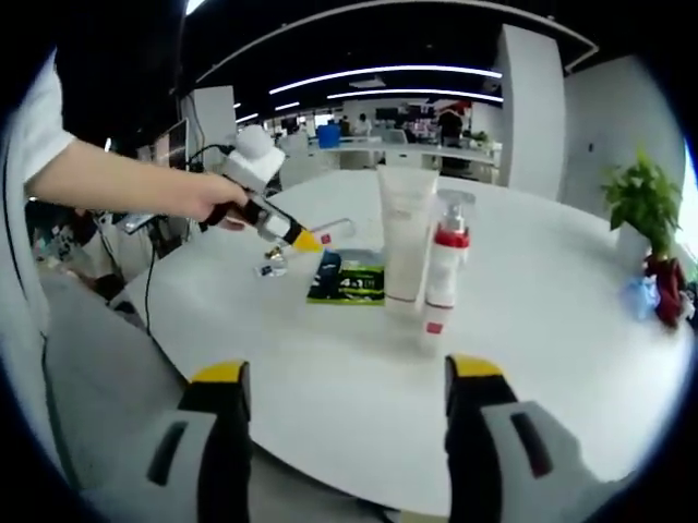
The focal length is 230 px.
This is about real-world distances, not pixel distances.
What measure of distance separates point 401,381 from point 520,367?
0.494 ft

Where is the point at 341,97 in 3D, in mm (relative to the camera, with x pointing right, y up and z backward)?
(-126, 4264, -4872)

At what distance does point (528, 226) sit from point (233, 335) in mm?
753

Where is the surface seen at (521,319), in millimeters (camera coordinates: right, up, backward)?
(252, -86, -249)

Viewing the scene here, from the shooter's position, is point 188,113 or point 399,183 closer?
point 399,183

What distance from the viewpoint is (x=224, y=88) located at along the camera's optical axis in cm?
323.3

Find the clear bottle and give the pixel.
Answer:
(334, 230)

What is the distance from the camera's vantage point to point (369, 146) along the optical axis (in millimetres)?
2614

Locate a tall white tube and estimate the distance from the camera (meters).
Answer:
(406, 235), 0.229 meters

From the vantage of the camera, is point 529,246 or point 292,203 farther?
point 292,203

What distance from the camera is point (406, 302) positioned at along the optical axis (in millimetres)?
272

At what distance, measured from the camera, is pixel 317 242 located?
1.121 feet

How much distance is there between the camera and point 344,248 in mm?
452

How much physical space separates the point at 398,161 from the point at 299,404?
2.453 metres

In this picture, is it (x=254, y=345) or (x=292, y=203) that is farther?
(x=292, y=203)

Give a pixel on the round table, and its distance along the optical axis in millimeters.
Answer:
(327, 381), 218 millimeters

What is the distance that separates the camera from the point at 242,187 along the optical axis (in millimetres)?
257

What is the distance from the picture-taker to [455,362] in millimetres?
97

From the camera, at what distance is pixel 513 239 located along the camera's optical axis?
445 mm

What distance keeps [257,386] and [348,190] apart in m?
0.754
